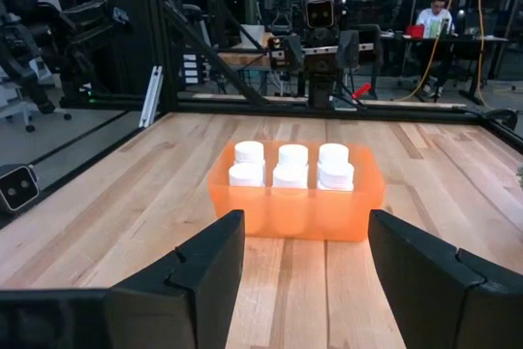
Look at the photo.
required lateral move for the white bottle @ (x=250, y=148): left
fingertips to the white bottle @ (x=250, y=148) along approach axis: 24.1 cm
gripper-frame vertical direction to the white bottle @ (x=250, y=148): down
